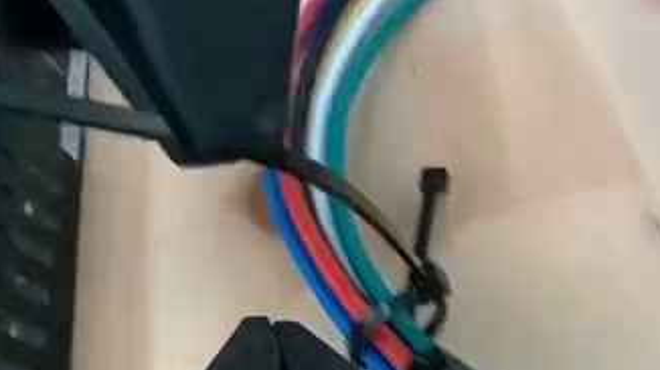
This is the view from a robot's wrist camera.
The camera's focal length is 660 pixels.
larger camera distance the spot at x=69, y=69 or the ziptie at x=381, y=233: The spot at x=69, y=69.
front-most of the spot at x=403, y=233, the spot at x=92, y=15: The spot at x=92, y=15.
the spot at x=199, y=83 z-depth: 0.097 metres.
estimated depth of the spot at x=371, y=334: 0.151 metres.
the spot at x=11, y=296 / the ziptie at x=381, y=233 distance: 0.107 metres.
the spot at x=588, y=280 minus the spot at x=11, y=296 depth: -0.024 metres.
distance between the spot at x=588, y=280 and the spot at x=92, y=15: 0.117 metres.
